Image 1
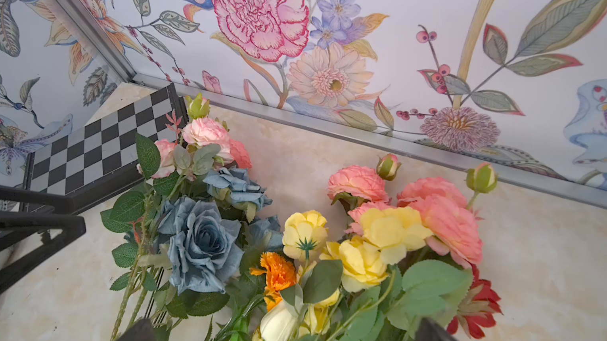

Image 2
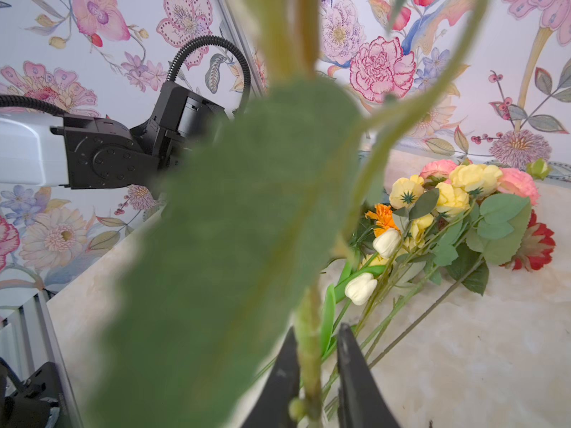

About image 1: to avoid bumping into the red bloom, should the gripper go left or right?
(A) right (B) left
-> B
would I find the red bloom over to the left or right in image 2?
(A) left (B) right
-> B
